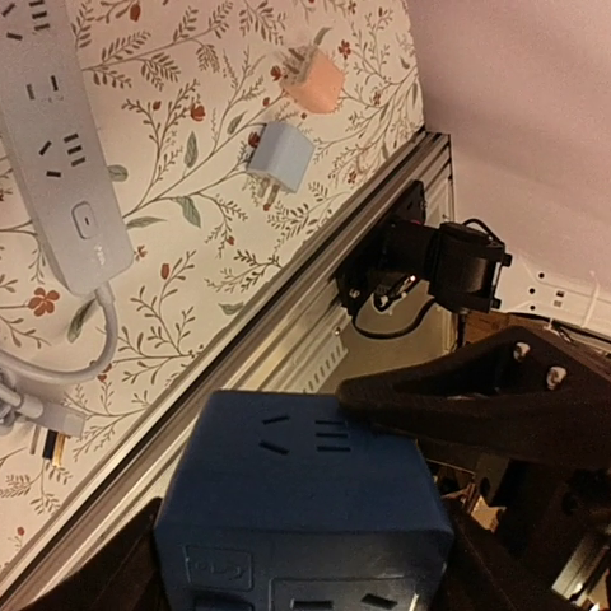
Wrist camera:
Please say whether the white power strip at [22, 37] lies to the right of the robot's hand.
no
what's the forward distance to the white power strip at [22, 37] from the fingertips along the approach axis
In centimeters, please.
11.6 cm
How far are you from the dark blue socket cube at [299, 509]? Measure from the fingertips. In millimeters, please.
20 mm
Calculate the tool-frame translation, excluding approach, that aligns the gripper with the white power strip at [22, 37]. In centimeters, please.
12.6 cm left, then 13.4 cm up
